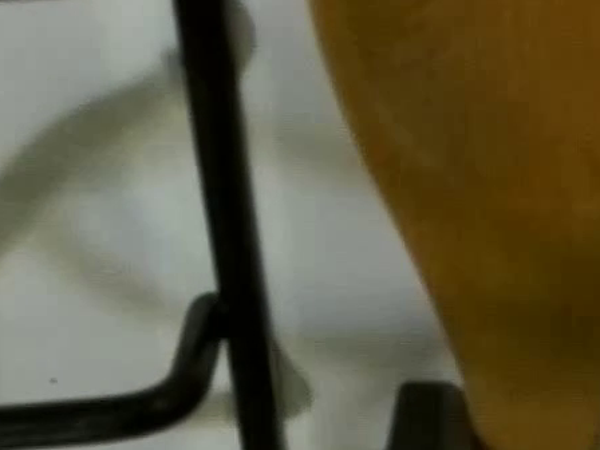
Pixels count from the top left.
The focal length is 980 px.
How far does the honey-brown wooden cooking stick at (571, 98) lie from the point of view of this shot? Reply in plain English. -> 5.7 inches, roughly.
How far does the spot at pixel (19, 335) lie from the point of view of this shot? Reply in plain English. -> 7.2 inches, roughly.
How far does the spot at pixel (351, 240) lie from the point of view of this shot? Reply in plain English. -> 6.1 inches, roughly.
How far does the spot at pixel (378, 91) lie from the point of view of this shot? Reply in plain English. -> 5.7 inches, roughly.
